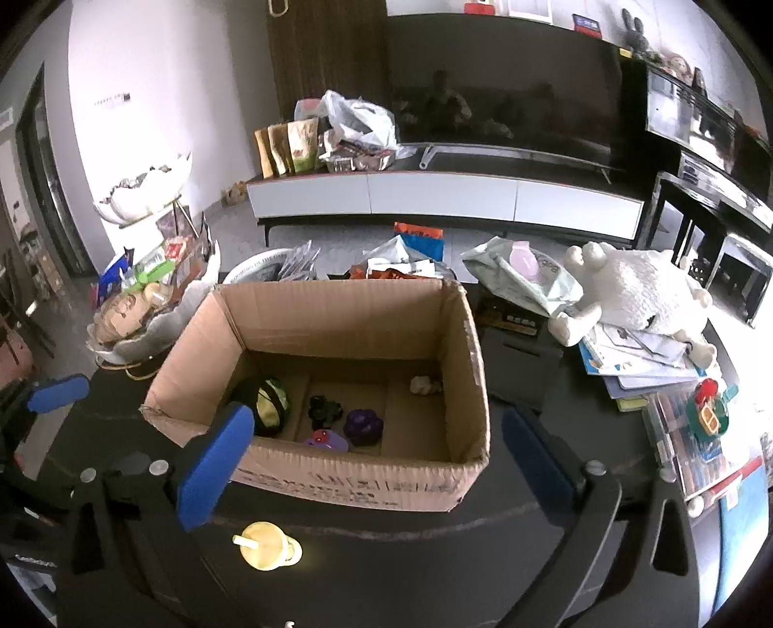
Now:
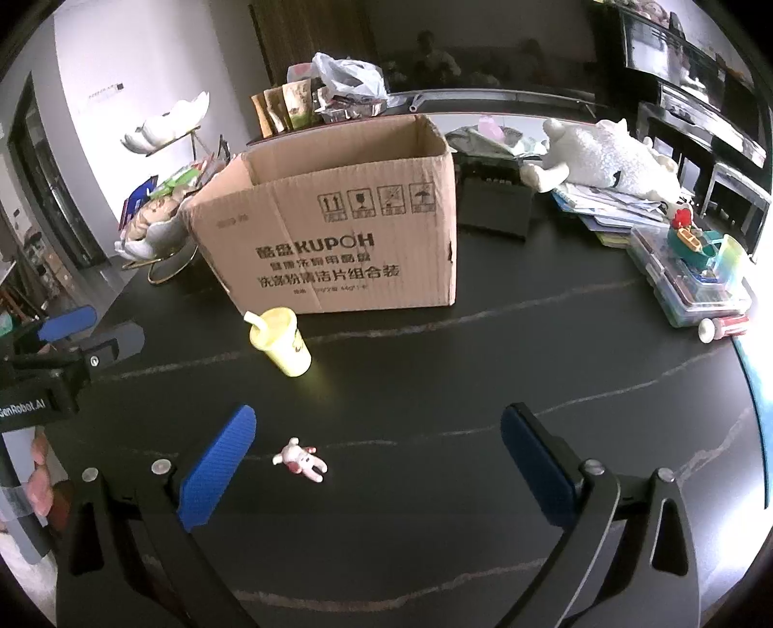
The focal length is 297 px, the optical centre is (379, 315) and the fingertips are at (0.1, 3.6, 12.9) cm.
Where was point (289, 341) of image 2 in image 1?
[281, 561]
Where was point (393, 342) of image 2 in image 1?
[385, 547]
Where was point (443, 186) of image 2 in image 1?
[469, 481]
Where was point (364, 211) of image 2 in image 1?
[366, 487]
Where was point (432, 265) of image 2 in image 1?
[437, 503]
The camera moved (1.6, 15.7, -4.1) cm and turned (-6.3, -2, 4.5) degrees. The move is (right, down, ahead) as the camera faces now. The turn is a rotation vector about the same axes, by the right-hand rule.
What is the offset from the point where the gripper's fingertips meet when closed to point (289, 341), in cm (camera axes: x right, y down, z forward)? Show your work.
In image 1: (281, 561)
Lens distortion: too large to triangulate
Depth ≈ 22.6 cm
Right of the camera ≈ -7.1 cm
Down from the camera ≈ 2.1 cm
From the fingertips = (right, down, depth) − fingertips = (-7.1, 2.1, 22.6) − (0.1, 3.6, 12.9) = (-7.2, -1.5, 9.7) cm
Would the fingertips close on that exact spot? no
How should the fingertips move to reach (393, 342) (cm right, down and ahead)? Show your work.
In image 1: (385, 547)
Lens distortion: too large to triangulate
Depth ≈ 26.5 cm
Right of the camera = (x − centre x) × depth / focal length = (393 − 379) × 26.5 / 297 = 1.2 cm
Down from the camera = (y − centre y) × depth / focal length = (342 − 315) × 26.5 / 297 = 2.4 cm
From the fingertips = (right, down, depth) − fingertips = (1.2, 2.4, 26.5) − (0.1, 3.6, 12.9) = (1.1, -1.2, 13.6) cm
Would the fingertips close on that exact spot? no
